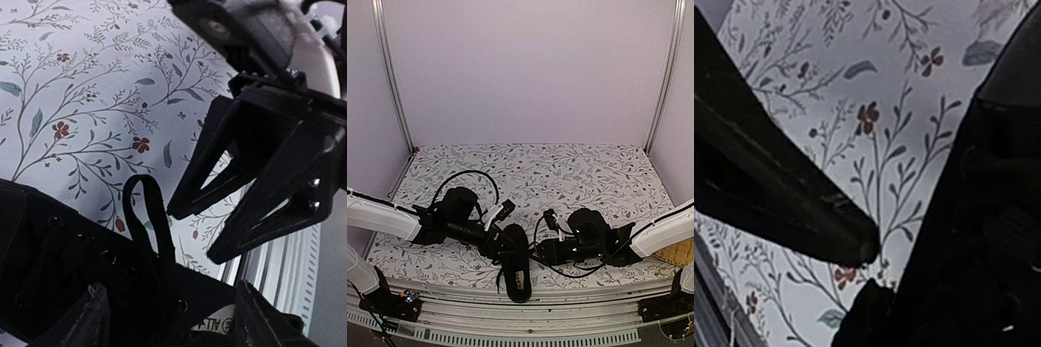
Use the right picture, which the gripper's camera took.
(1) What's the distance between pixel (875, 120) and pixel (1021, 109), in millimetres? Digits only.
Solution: 135
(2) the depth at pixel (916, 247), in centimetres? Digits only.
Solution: 17.6
